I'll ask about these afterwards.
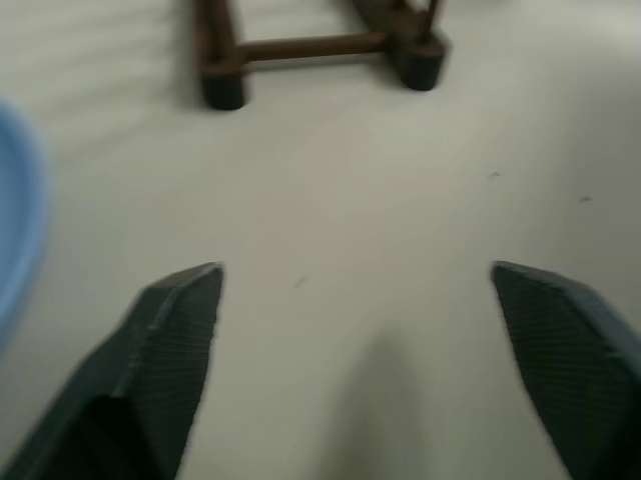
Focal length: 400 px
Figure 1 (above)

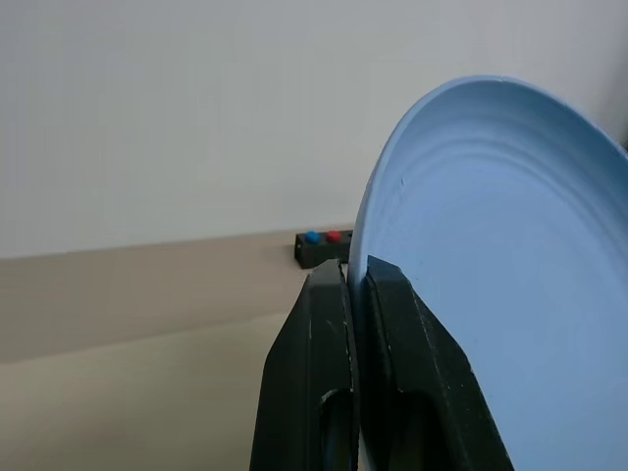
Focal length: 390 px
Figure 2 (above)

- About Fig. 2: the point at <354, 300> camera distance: 8.1 centimetres
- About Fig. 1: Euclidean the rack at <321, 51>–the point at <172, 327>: 18.8 centimetres
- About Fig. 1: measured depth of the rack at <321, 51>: 21.3 centimetres
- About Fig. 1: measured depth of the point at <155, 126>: 19.2 centimetres
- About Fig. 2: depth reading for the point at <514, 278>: 14.5 centimetres
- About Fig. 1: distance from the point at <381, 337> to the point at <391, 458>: 3.5 centimetres
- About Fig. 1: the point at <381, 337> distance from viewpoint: 12.8 centimetres
